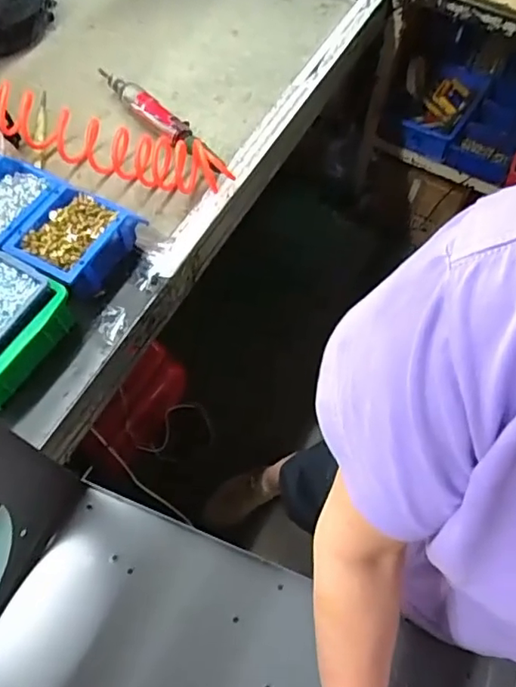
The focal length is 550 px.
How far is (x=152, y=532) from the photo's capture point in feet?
1.930

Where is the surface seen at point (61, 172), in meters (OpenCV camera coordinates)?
(-0.299, -0.262, 0.862)

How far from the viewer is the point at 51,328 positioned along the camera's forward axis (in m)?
0.712

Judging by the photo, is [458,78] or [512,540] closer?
[512,540]

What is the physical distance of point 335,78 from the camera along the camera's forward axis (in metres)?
1.002

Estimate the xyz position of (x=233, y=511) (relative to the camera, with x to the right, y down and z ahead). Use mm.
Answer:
(-58, 419, 1370)

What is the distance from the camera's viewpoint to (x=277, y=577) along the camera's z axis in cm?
57.5

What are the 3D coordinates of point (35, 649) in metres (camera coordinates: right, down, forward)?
(-0.223, 0.309, 0.565)

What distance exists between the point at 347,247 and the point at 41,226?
126.6cm

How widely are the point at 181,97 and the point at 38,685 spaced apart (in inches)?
33.36

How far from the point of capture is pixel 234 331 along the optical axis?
1.889 metres

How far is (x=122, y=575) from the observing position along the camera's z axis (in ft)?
1.907

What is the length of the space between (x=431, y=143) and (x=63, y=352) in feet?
3.316

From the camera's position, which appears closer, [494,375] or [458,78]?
[494,375]

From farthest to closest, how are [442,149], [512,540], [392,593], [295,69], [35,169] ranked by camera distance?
[442,149] → [295,69] → [35,169] → [392,593] → [512,540]

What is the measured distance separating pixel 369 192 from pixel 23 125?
1.148m

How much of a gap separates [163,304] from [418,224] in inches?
42.86

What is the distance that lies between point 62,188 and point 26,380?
0.841ft

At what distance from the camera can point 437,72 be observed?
1.419 m

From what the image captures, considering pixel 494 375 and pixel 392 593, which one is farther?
pixel 392 593

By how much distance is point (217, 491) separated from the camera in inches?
54.63

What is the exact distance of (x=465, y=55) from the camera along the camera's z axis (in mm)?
1412

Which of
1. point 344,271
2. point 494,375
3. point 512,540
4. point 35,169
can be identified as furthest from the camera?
point 344,271
